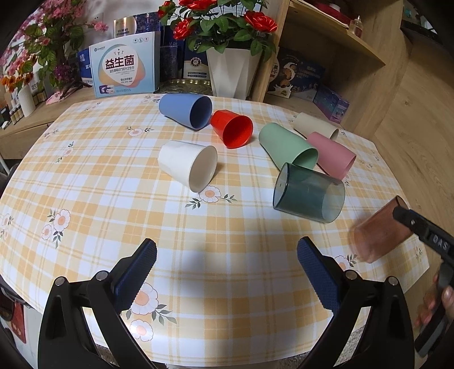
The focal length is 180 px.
From the camera, which is not to the right of the other, the green cup seen at (286,146) or the blue cup seen at (189,109)?
[1] the green cup
[2] the blue cup
2
If the robot shifts sideways to the camera's right, does it go toward or away from the pink cup seen at (336,159)?
[1] toward
[2] away from
1
Putting the red cup seen at (234,128) and the pink cup seen at (336,159) in a lunchbox without changing their sideways order in the image, on which side does the pink cup seen at (336,159) end up: left or right?
[1] right
[2] left
1
Is the green cup seen at (286,146)'s center x pixel coordinate greater than the blue cup seen at (189,109)'s?
[1] yes
[2] no
1
